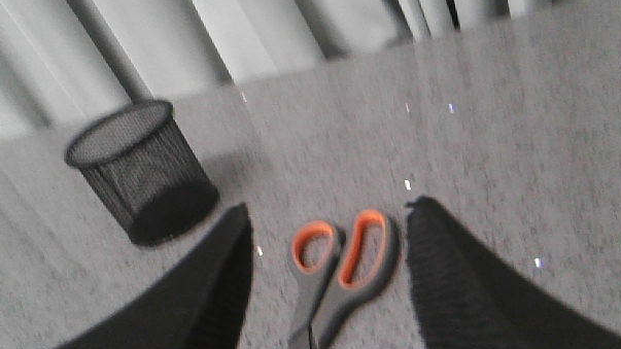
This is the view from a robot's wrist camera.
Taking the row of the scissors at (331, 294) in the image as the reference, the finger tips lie above it.
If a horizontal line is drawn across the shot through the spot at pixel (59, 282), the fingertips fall above it.
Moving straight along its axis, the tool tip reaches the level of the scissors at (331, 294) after 15 centimeters.
